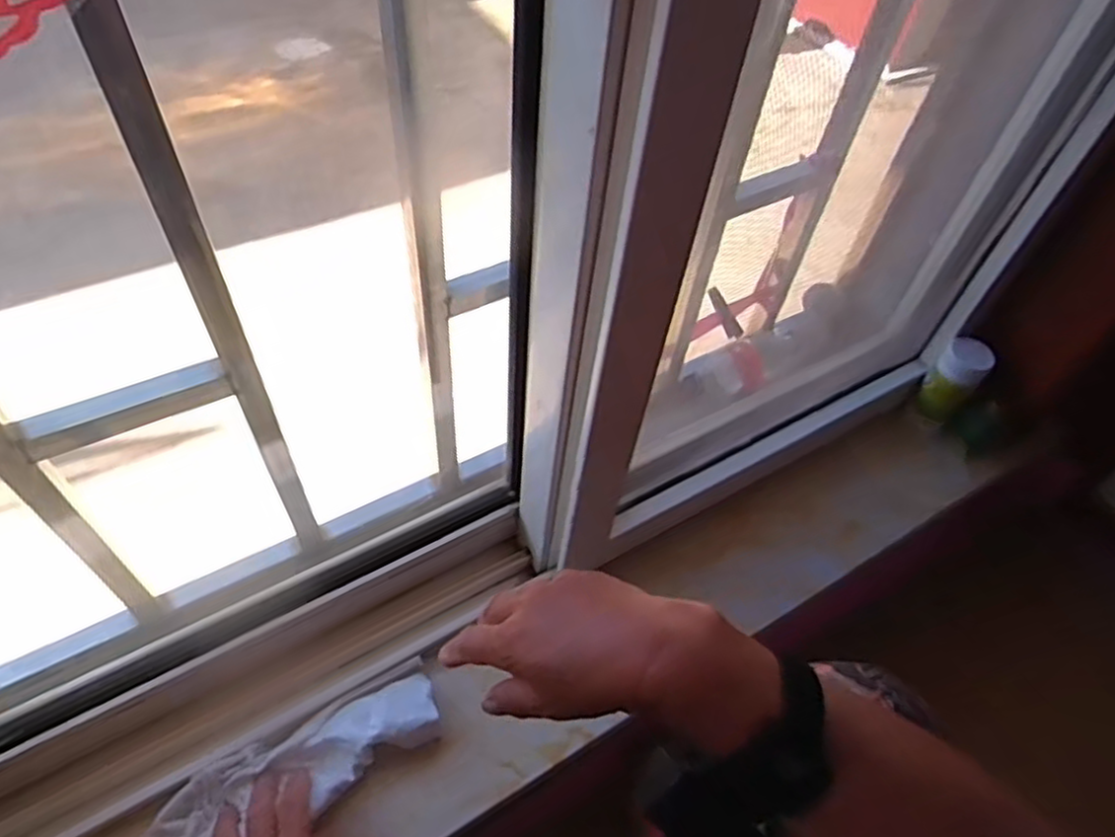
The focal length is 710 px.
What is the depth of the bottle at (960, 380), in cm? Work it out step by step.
Endpoints: (983, 342), (923, 414)
Real size: about 11.3 cm
Apparent size = sqrt((983 - 923)^2 + (414 - 342)^2) = 94 px
Distance = focal length * real size / apparent size = 710 * 11.3 / 94 = 85.4 cm
